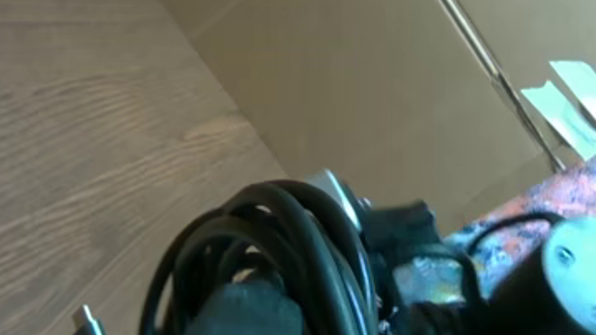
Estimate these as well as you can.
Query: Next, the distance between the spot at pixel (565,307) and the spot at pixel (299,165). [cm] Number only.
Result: 87.8
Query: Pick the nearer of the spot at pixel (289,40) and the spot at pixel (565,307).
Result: spot at pixel (565,307)
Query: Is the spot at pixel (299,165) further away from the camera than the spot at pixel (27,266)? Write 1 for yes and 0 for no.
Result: 1
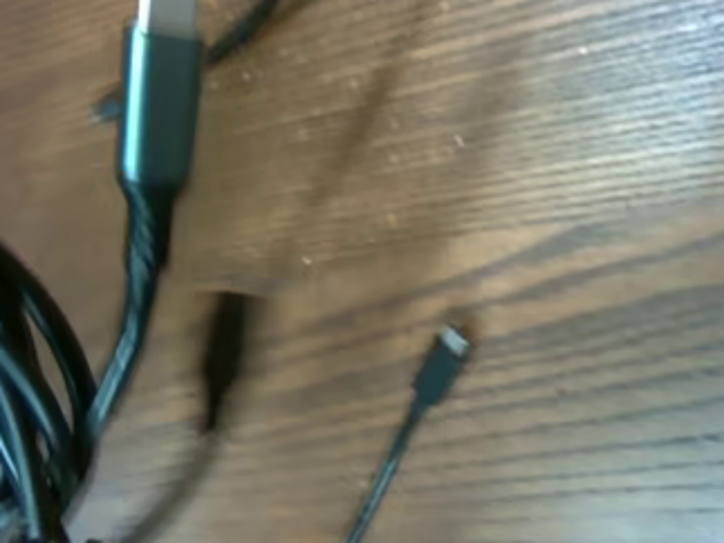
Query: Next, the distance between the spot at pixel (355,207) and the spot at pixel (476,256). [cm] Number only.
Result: 4.4
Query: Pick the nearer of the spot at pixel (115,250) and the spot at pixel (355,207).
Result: spot at pixel (355,207)
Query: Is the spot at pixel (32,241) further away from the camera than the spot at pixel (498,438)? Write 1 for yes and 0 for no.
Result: 1
